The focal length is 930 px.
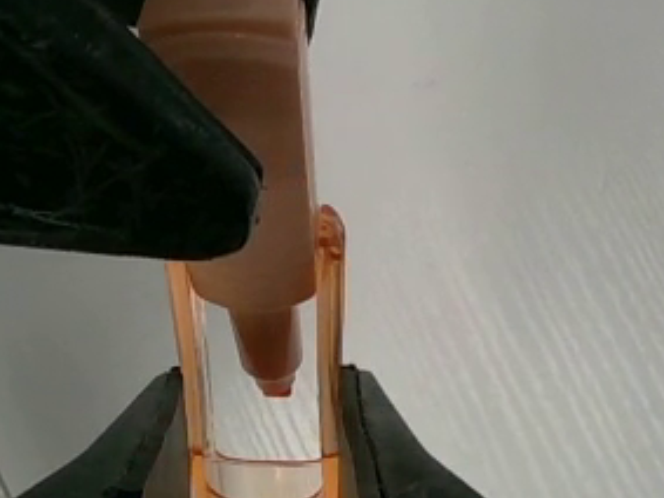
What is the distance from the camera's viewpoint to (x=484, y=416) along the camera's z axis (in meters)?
0.280

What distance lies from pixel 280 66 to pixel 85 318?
0.220 m

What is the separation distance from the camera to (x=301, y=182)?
119mm

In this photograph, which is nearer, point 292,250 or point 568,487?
point 292,250

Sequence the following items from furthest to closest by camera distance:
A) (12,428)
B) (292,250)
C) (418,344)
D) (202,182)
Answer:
(12,428), (418,344), (292,250), (202,182)

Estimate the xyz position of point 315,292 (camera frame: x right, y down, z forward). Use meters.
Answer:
(-0.002, 0.006, 0.132)

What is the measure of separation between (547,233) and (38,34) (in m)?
0.214

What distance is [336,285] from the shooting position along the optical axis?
0.444 ft

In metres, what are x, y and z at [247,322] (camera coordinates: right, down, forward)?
(-0.012, 0.011, 0.132)

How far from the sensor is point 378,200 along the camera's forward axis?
0.283m

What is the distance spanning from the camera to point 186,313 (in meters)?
0.137

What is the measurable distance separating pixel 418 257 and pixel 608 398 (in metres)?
0.069

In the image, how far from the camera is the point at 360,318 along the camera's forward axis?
11.30 inches

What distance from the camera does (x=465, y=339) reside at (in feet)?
0.919

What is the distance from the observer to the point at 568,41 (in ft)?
0.878

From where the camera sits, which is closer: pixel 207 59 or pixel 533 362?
pixel 207 59

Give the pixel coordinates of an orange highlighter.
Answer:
[278, 182]

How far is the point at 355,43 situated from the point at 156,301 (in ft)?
0.343
